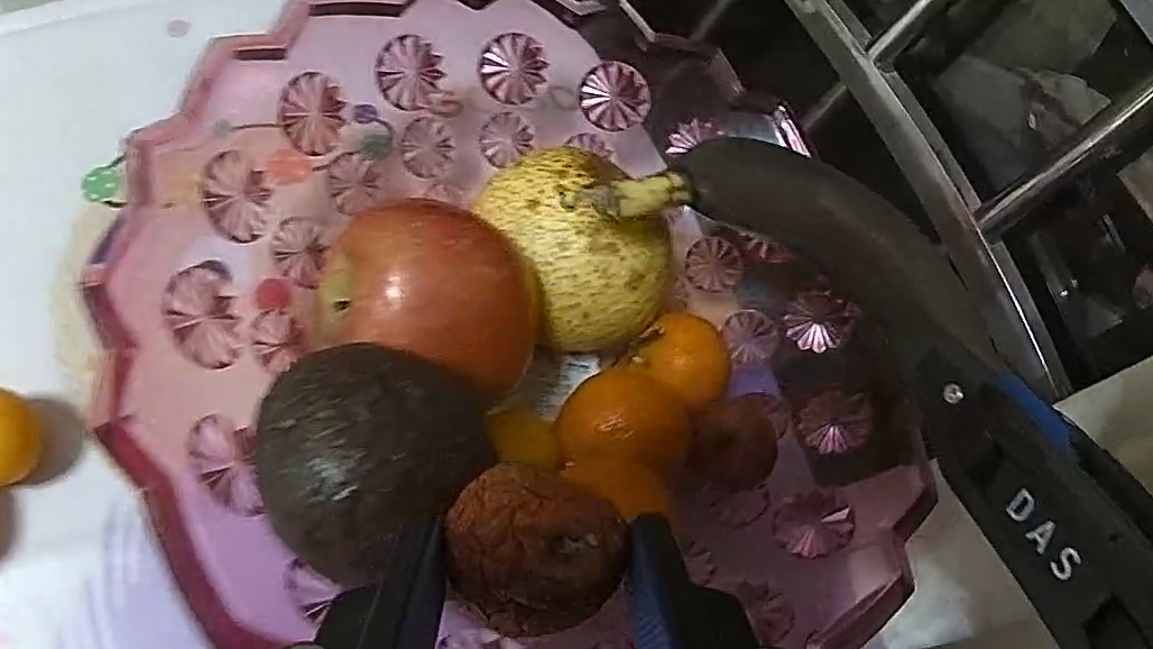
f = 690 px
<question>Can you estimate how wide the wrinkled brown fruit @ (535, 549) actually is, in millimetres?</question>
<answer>roughly 31 millimetres</answer>
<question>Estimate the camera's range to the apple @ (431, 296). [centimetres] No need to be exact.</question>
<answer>roughly 18 centimetres</answer>
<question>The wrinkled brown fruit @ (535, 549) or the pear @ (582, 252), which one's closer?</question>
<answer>the wrinkled brown fruit</answer>
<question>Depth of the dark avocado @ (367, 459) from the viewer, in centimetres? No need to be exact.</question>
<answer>roughly 14 centimetres</answer>
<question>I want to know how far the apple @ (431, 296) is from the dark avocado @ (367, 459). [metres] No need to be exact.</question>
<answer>roughly 0.05 metres</answer>
